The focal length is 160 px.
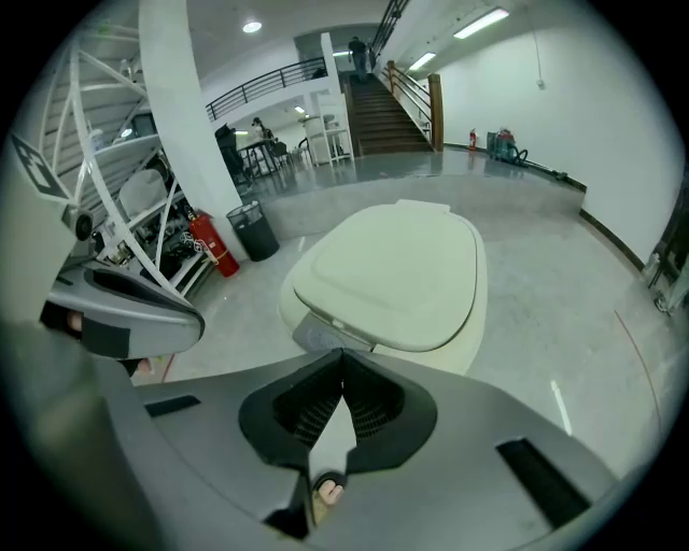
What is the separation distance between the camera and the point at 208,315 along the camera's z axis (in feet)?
2.317

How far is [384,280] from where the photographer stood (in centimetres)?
14.9

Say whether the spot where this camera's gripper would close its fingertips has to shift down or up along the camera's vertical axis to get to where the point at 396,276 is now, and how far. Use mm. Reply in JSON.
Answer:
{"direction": "up", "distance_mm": 49}

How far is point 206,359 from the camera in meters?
0.514

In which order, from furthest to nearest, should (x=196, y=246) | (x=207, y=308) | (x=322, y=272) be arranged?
(x=196, y=246) → (x=207, y=308) → (x=322, y=272)

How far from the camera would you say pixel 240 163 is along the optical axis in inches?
82.13

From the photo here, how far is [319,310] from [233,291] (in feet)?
2.995

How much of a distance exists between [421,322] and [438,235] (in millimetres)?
129

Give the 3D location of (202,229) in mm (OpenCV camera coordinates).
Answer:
(-790, -238, 728)

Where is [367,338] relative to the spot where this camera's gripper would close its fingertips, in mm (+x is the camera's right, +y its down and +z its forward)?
(25, -3, 11)

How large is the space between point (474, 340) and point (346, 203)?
992 mm

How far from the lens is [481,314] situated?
117 millimetres

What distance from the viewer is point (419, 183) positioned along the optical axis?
2.841 ft

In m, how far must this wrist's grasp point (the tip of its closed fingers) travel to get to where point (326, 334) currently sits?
0.022

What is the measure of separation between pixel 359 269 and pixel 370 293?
3.3 centimetres

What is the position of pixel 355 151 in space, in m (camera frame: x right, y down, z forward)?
(0.186, -1.902, 2.208)

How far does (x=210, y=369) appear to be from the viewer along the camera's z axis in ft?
1.576

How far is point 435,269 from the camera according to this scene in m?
0.149

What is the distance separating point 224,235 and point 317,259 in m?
1.047

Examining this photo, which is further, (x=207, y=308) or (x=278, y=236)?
(x=278, y=236)

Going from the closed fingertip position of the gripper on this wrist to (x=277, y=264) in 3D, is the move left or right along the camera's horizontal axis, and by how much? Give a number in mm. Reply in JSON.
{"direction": "left", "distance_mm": 386}

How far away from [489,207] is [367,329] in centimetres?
141.4

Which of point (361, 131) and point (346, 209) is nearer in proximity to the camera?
point (346, 209)

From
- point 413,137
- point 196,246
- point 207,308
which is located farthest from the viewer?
point 413,137

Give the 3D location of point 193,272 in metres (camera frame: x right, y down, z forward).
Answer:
(-0.997, 0.005, 0.849)

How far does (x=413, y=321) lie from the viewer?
117 millimetres

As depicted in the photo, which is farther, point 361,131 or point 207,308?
point 361,131
